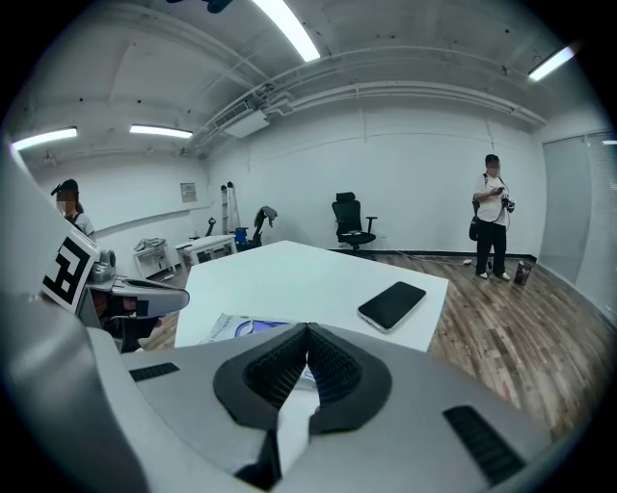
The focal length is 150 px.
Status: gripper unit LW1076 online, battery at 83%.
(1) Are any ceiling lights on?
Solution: Yes, several are lit.
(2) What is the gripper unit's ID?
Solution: LW1076
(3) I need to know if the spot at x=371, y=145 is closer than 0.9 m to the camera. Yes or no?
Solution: No
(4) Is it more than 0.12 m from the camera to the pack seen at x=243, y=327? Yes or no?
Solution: Yes
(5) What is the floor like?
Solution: The floor has a wood-plank look.
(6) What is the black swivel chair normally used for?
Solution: Sitting on
